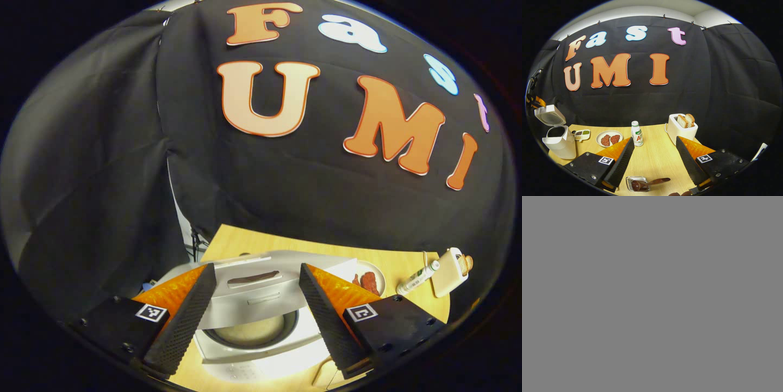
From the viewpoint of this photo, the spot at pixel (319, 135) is 45.3 cm away.
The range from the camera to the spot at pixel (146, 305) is 6.1 cm.
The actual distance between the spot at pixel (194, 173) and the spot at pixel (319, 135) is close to 50.3 cm.
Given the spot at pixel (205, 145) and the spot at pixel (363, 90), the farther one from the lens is the spot at pixel (205, 145).
